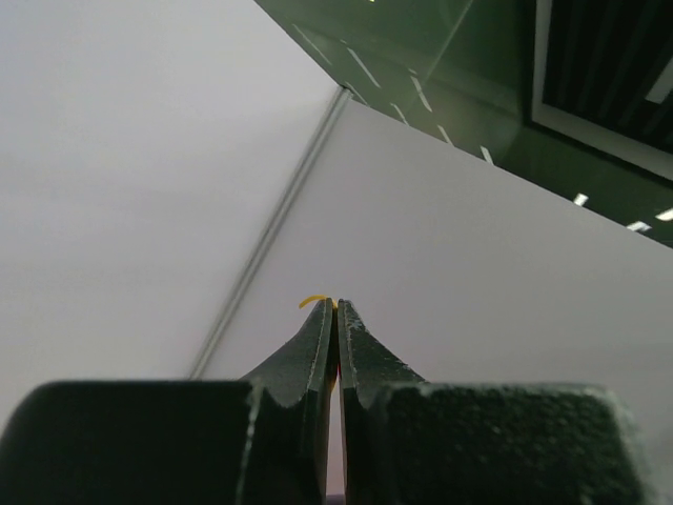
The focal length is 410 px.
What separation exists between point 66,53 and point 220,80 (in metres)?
0.24

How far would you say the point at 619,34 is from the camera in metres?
1.66

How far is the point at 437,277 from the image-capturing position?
2.869 ft

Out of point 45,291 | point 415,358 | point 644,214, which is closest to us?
point 45,291

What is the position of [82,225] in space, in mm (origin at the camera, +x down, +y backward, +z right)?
(-54, -656, -413)

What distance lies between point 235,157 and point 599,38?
1.78 metres

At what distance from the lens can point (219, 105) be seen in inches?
28.21

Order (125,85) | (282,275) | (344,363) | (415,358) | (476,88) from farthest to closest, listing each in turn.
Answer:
(476,88), (282,275), (415,358), (125,85), (344,363)

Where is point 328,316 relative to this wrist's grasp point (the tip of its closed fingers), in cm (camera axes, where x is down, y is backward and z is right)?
(-0.1, 2.8, -0.2)

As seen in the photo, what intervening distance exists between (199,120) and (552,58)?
2110mm

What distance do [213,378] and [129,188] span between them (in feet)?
2.14

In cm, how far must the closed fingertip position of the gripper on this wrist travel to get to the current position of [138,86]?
58.9

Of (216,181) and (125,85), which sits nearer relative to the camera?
(125,85)

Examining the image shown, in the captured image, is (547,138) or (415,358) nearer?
(415,358)

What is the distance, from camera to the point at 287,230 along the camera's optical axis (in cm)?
103.5

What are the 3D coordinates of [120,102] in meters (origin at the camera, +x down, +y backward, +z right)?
(-0.224, -0.584, -0.313)

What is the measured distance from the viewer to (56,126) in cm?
53.9

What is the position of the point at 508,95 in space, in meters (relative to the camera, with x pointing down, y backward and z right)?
(-1.114, -2.781, 1.148)

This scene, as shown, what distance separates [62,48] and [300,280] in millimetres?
666

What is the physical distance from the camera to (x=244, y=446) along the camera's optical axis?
0.101 feet

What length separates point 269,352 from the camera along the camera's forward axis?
108.3cm

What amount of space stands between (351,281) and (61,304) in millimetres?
573

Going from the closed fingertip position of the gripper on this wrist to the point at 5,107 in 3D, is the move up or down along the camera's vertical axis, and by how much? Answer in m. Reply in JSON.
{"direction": "up", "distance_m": 0.197}

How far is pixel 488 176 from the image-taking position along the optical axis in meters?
0.81

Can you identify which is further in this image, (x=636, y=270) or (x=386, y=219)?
(x=386, y=219)

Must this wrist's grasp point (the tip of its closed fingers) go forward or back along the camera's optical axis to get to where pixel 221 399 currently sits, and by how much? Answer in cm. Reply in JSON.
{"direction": "back", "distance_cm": 11.7}

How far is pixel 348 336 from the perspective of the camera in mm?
103
